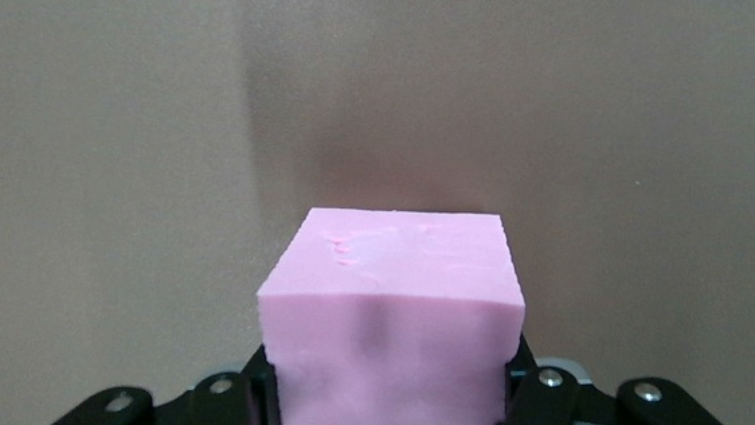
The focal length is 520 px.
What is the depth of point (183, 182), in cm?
17.2
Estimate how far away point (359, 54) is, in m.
0.17
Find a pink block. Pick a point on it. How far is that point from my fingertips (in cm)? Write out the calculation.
Where the fingertips would meet: pixel (399, 328), depth ≈ 16.4 cm
Pink block: pixel (392, 311), depth ≈ 12.2 cm
Forward = object depth - fingertip depth = 12.2 - 16.4 = -4.2 cm
Right of the fingertips ≈ 0.1 cm
Down from the fingertips ≈ -1.9 cm
Straight-line distance = sqrt(forward^2 + right^2 + down^2) = sqrt((-4.2)^2 + 0.1^2 + (-1.9)^2) = 4.6 cm
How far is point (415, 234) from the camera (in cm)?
15.6
